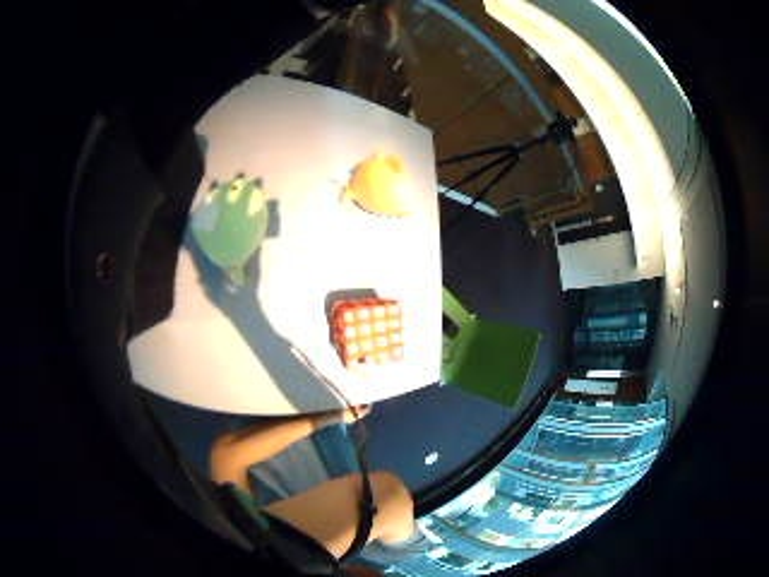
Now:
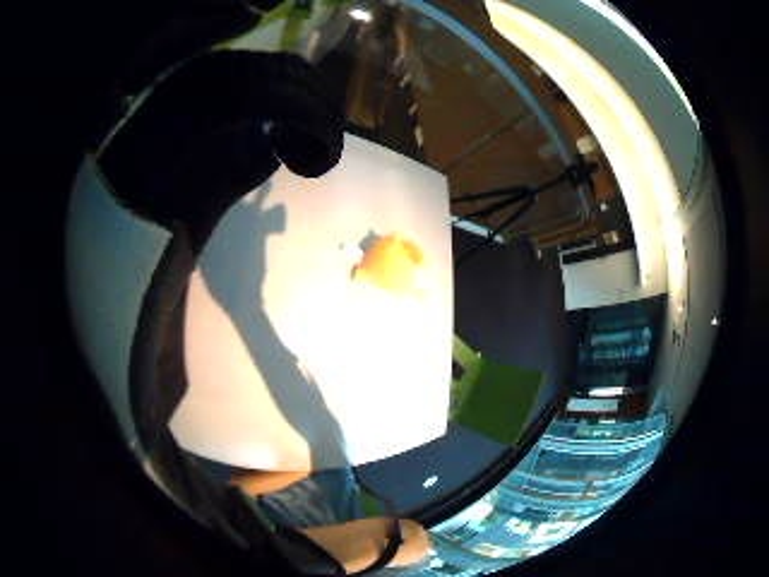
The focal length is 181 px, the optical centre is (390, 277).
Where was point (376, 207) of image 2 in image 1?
[363, 146]
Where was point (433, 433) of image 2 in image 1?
[428, 377]
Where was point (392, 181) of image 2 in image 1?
[378, 127]
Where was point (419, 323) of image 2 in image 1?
[407, 250]
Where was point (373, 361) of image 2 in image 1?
[361, 282]
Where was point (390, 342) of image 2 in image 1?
[378, 265]
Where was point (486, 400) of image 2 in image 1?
[483, 358]
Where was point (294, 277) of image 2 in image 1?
[286, 197]
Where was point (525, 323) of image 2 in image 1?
[519, 296]
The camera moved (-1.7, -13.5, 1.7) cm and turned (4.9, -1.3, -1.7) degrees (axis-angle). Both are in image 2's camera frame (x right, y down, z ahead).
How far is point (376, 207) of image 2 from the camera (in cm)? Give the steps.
In image 1: (363, 146)
Lens distortion: too large to triangulate
Depth ~ 39.9 cm
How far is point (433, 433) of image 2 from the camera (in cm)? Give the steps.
In image 1: (428, 377)
Lens distortion: too large to triangulate
Depth ~ 40.0 cm
